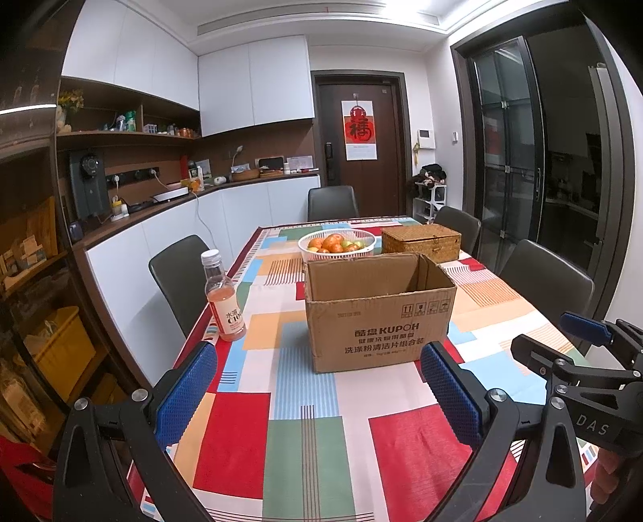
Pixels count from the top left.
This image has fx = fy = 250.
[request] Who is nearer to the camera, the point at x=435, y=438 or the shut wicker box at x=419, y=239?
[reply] point at x=435, y=438
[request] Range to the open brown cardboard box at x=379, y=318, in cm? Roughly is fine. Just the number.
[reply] 34
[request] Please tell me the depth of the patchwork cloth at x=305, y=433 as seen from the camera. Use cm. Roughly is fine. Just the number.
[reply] 29
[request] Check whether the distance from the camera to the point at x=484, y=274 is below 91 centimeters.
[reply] Yes
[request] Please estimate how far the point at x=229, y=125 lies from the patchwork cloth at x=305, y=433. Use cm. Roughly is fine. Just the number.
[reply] 219
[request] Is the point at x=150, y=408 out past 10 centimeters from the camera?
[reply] No
